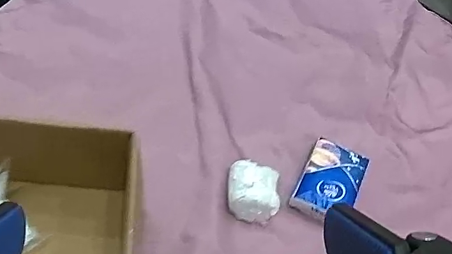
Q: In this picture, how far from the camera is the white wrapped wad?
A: The white wrapped wad sits about 34.9 centimeters away.
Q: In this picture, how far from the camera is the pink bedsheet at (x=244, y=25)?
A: The pink bedsheet sits about 48.5 centimeters away.
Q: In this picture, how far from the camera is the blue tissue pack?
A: The blue tissue pack sits about 37.6 centimeters away.
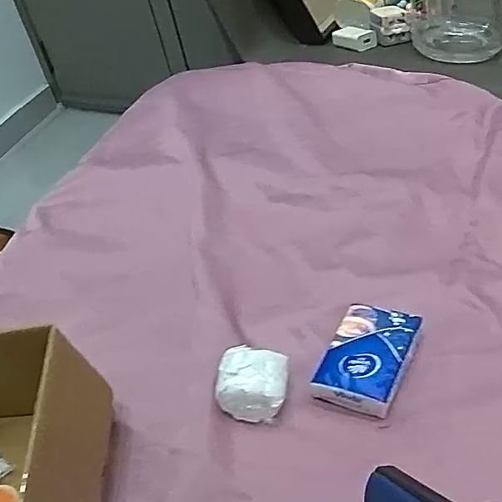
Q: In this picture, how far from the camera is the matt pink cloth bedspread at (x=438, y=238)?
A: The matt pink cloth bedspread sits about 42.7 centimeters away.
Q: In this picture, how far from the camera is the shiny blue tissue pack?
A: The shiny blue tissue pack sits about 35.7 centimeters away.
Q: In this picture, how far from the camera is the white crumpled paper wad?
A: The white crumpled paper wad sits about 36.2 centimeters away.
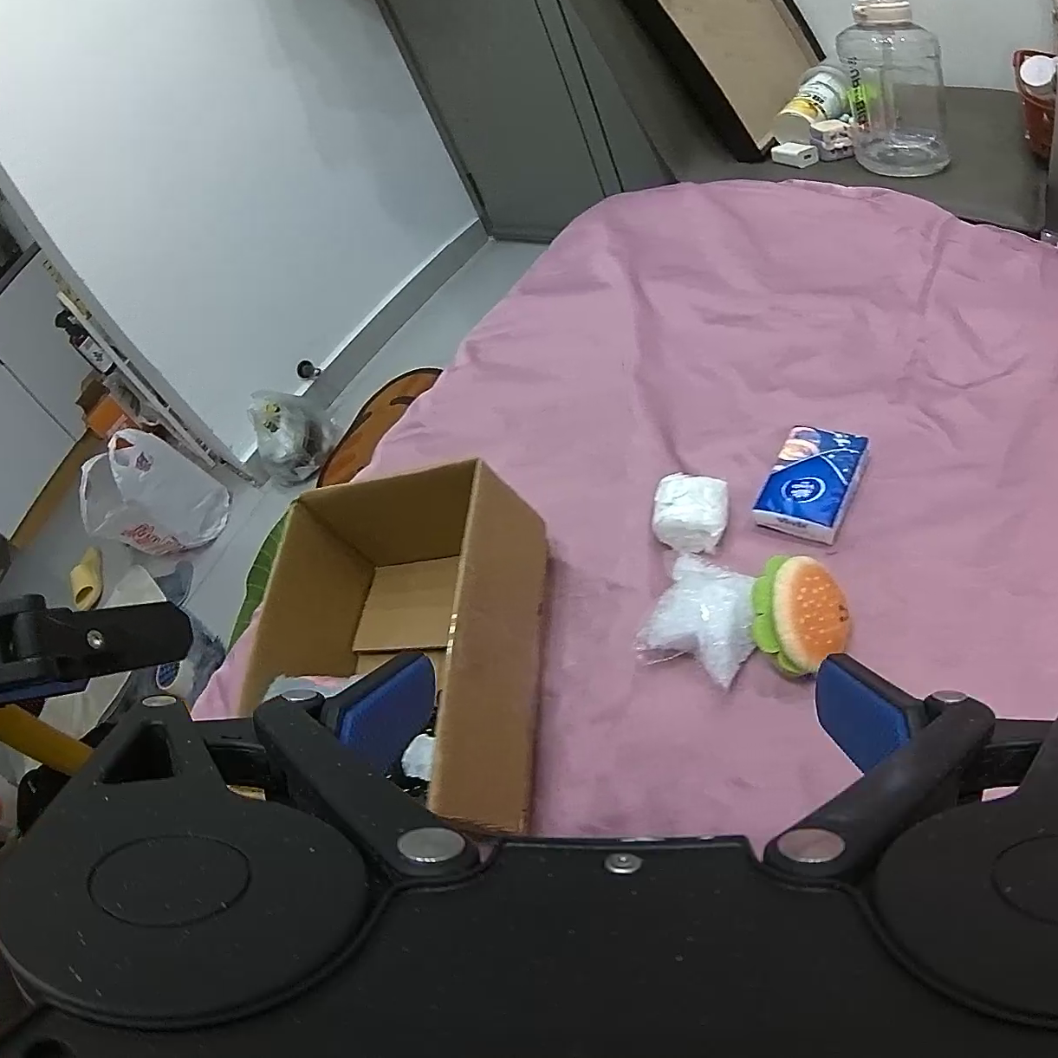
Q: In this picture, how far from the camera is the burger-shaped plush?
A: The burger-shaped plush sits about 29.5 centimeters away.
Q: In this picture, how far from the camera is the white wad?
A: The white wad sits about 36.6 centimeters away.
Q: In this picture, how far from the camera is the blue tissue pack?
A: The blue tissue pack sits about 36.2 centimeters away.
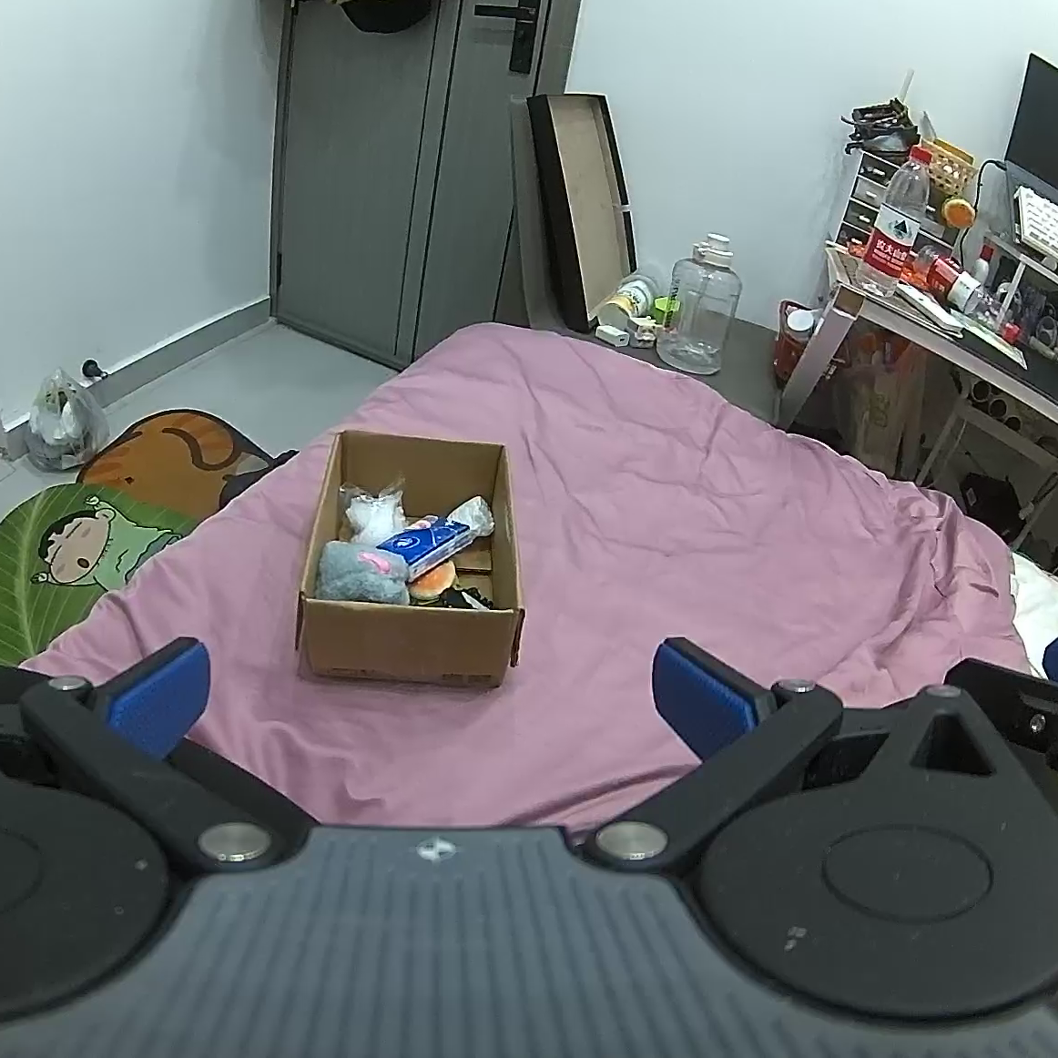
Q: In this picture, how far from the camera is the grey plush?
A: The grey plush sits about 46.4 centimeters away.
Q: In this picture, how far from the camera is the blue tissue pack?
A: The blue tissue pack sits about 55.1 centimeters away.
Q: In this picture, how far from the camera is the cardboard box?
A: The cardboard box sits about 46.8 centimeters away.
